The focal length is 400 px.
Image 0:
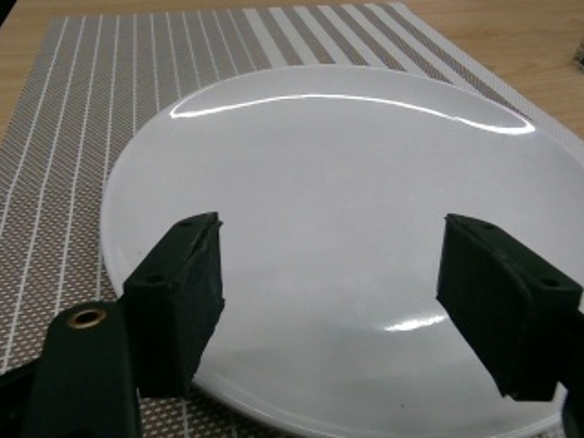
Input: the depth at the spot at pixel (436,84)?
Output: 22.0 centimeters
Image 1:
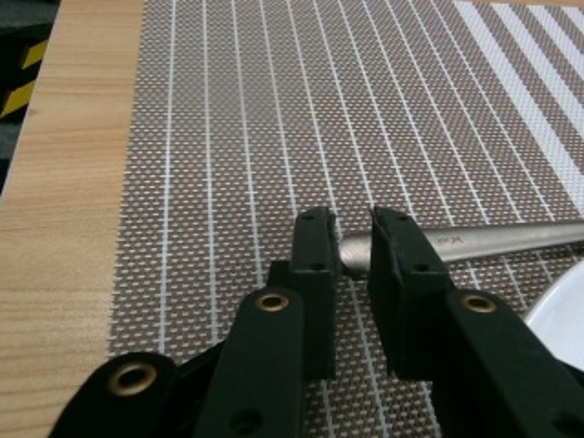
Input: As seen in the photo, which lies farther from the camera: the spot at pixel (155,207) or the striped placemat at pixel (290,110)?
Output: the striped placemat at pixel (290,110)
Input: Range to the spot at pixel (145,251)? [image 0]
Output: 13.9 centimeters
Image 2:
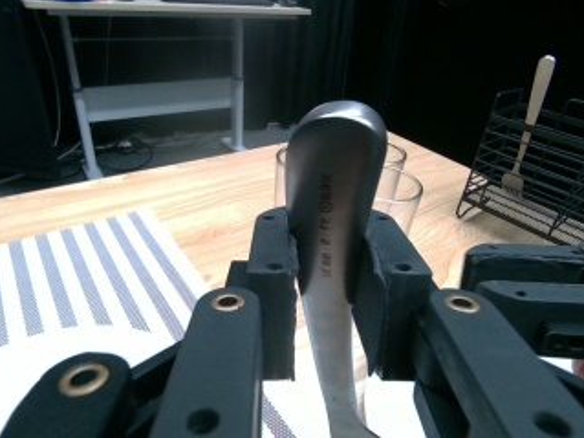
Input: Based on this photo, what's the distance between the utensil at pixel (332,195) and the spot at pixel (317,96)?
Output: 256.4 centimeters
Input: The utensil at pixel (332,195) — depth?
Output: 8.4 centimeters
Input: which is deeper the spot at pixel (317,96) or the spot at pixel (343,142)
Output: the spot at pixel (317,96)
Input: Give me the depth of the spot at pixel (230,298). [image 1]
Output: 10.7 centimeters
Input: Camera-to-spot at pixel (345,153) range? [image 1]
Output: 13.8 centimeters
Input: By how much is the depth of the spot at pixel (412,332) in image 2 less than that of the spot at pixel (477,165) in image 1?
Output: 6.4 centimeters
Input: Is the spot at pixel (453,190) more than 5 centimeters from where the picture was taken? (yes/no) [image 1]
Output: yes
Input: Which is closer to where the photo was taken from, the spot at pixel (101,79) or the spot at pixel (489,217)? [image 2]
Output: the spot at pixel (489,217)
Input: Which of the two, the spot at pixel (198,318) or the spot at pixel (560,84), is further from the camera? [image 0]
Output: the spot at pixel (560,84)
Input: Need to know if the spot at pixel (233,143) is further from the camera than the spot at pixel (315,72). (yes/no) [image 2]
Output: no
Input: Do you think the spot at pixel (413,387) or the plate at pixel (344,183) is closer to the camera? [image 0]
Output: the spot at pixel (413,387)
